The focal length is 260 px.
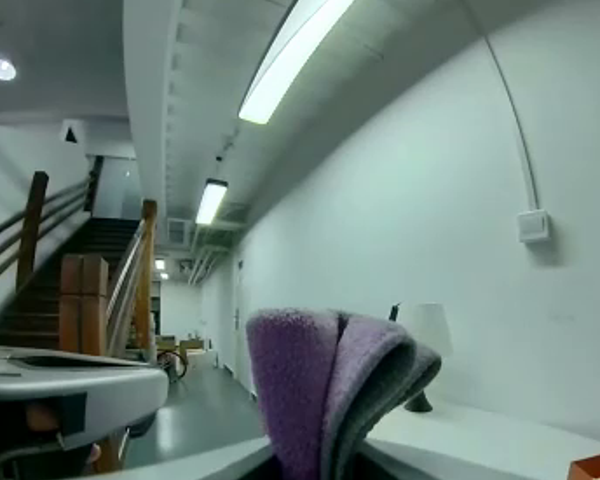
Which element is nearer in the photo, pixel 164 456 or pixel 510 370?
pixel 510 370

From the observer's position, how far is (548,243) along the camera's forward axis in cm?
60.9

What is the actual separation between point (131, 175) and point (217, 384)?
4.052m

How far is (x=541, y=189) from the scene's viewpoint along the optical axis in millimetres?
656

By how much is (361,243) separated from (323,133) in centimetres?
107.5

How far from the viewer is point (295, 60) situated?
1264 millimetres

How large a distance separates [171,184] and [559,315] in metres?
3.564

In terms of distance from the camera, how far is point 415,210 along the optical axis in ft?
3.674

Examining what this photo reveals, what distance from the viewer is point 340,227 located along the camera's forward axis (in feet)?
5.383

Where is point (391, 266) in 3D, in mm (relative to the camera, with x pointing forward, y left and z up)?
(1190, -427, -112)

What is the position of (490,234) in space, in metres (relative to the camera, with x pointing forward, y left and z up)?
(0.788, -0.645, 0.046)

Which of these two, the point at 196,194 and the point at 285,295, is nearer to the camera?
the point at 285,295

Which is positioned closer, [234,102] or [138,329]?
[234,102]

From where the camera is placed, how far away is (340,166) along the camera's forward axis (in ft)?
5.782

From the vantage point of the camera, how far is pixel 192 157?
2665 millimetres

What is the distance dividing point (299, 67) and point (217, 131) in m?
1.243

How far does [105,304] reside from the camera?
96.3 cm
